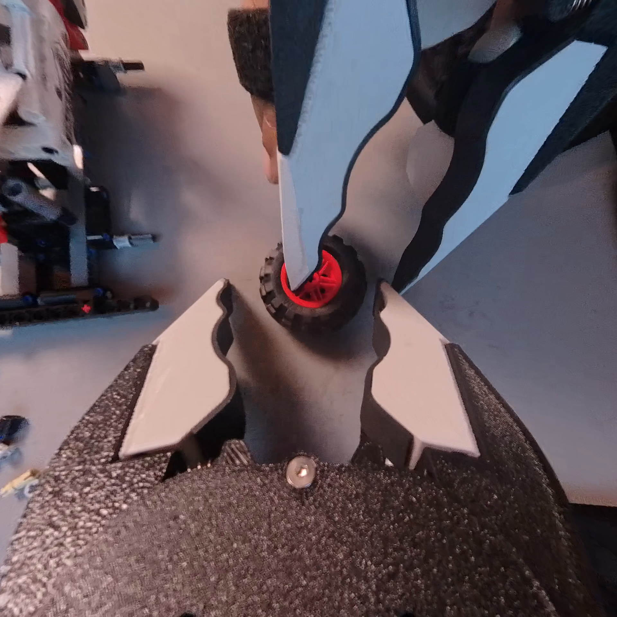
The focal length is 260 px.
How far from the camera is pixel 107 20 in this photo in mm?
183

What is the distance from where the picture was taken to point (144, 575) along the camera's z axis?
4.0 cm

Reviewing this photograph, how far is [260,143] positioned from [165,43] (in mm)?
104

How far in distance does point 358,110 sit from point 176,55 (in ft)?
0.647

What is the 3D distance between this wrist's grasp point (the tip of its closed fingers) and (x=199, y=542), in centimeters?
12.3

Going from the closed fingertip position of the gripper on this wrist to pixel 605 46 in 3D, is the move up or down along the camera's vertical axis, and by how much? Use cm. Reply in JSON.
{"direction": "up", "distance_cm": 5.4}

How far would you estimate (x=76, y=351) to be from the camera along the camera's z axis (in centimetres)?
13.7

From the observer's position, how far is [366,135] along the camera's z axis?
0.249ft

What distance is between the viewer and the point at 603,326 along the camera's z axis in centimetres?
16.4

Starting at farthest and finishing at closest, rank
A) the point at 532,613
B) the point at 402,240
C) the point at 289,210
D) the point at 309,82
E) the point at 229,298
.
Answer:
the point at 402,240 > the point at 229,298 > the point at 289,210 > the point at 309,82 > the point at 532,613

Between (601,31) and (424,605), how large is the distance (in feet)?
0.426

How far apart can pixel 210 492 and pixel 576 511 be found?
0.188m

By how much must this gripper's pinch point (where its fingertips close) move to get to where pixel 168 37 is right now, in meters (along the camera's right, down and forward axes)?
(-0.100, -0.179, 0.032)

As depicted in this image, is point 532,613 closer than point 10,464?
Yes

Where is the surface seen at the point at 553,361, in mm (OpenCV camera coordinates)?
(148, 32, 156)

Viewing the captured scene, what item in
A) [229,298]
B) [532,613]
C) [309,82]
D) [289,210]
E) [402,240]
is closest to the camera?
[532,613]

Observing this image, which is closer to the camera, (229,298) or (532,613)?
(532,613)

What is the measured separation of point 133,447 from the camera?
60mm

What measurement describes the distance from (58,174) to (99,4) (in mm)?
156

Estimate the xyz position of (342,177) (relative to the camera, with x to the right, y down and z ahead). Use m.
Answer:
(0.011, -0.042, 0.084)

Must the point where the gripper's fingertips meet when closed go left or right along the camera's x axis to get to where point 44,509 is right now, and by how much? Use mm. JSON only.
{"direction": "left", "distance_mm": 51}

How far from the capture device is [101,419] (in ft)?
0.215

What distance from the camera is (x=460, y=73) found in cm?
9.2

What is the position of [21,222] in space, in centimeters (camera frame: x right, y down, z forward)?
(-12.3, -3.7, 11.1)

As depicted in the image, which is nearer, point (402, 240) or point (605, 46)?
point (605, 46)

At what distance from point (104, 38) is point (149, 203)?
13.3 centimetres

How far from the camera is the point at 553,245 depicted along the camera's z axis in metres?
0.174
